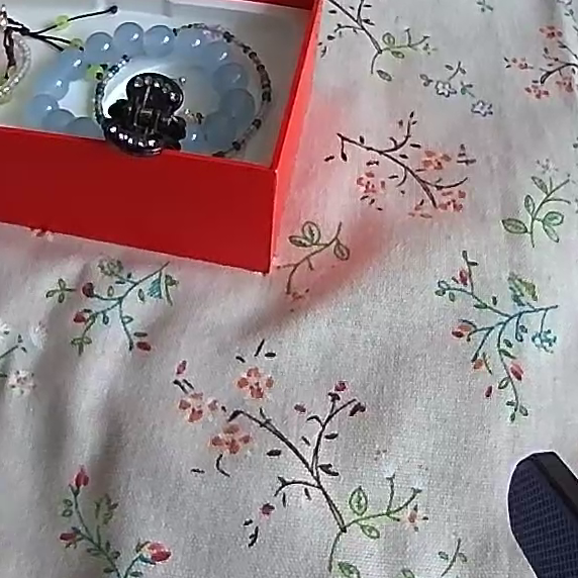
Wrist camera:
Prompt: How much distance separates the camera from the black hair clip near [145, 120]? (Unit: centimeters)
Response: 16.6cm

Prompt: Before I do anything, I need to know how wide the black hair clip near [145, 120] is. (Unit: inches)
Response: 0.9in

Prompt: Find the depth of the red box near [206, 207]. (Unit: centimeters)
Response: 18.5cm

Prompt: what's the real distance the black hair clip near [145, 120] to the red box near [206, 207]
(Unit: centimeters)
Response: 3.3cm

